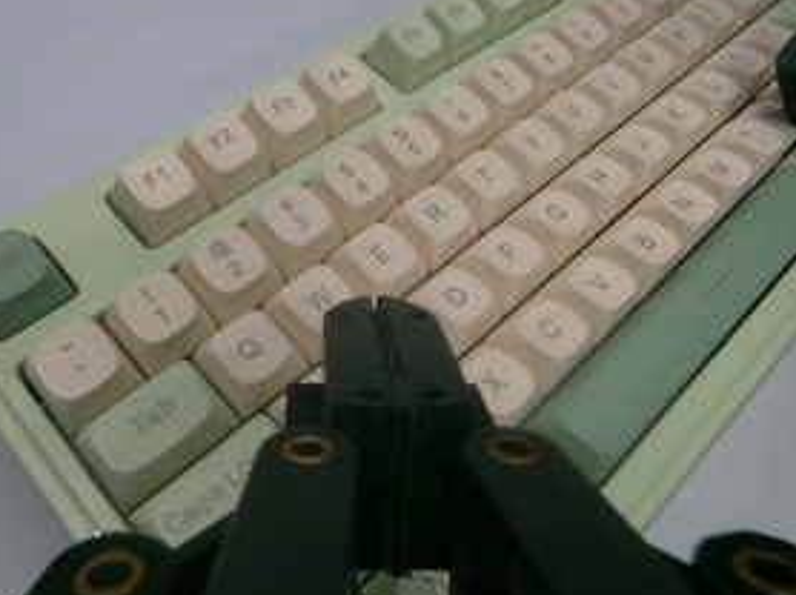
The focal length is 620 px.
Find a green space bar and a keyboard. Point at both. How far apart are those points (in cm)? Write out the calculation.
Green space bar: pixel (611, 399), depth ≈ 12.8 cm
Keyboard: pixel (531, 164), depth ≈ 16.0 cm
Difference in the image plane ≈ 5.6 cm
Depth difference = 16.0 − 12.8 = 3.2 cm
Straight-line distance = √(difference in the image plane² + depth difference²) = √(5.6² + 3.2²) = 6.4 cm
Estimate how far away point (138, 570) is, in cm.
5.8
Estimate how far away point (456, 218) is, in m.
0.149
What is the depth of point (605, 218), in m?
0.156
